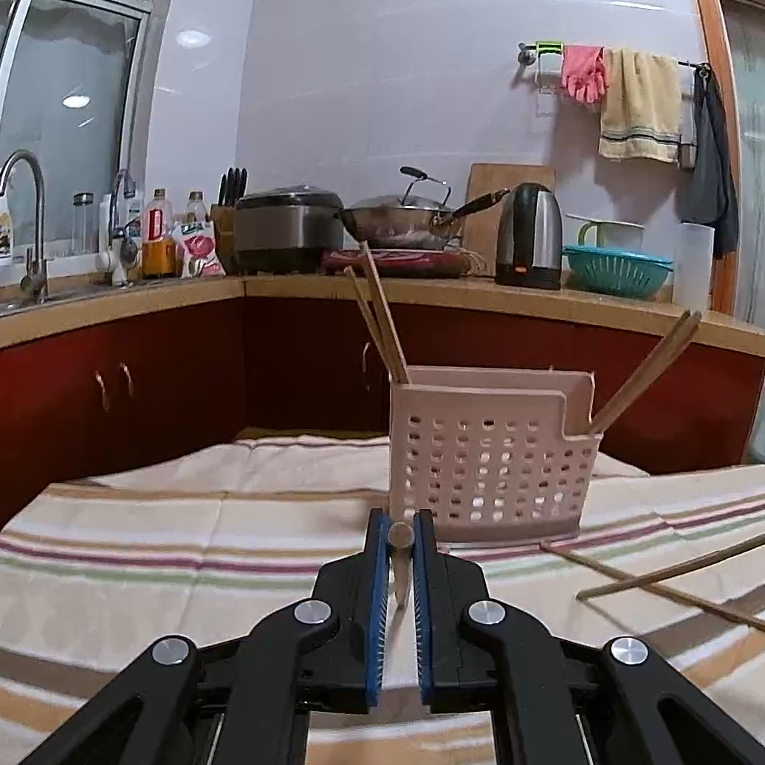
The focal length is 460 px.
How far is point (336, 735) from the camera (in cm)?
20.4
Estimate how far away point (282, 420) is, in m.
1.044
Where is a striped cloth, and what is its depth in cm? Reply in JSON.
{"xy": [201, 543], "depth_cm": 36.4}
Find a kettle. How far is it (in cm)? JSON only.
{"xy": [530, 219], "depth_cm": 83.4}
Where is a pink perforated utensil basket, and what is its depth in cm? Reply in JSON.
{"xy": [493, 450], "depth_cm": 35.2}
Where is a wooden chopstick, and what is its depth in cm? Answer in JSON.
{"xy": [673, 342], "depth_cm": 29.2}
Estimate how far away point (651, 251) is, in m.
1.094
